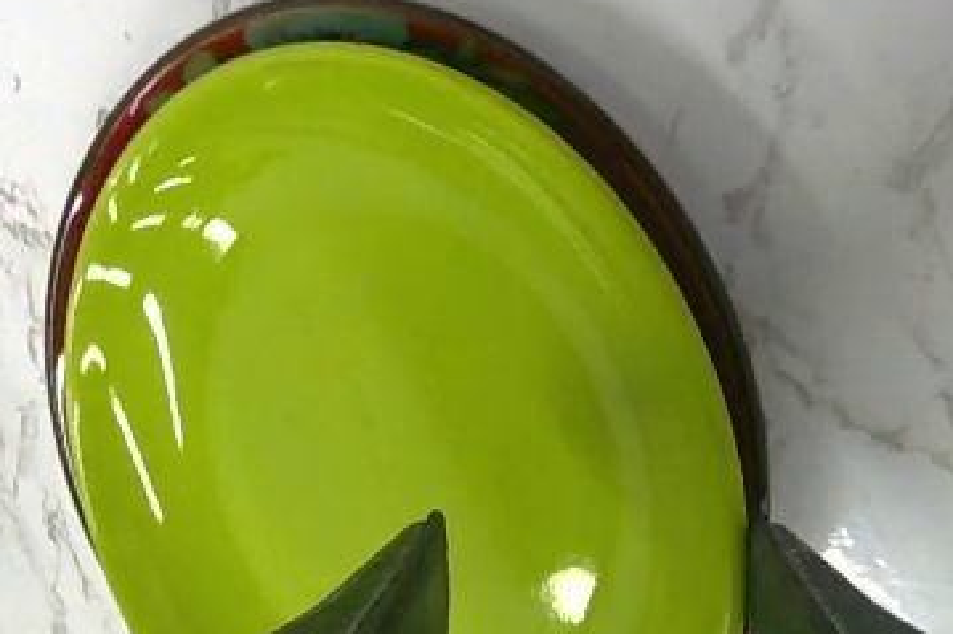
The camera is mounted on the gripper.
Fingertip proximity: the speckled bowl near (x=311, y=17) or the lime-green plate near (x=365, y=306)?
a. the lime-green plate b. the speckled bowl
a
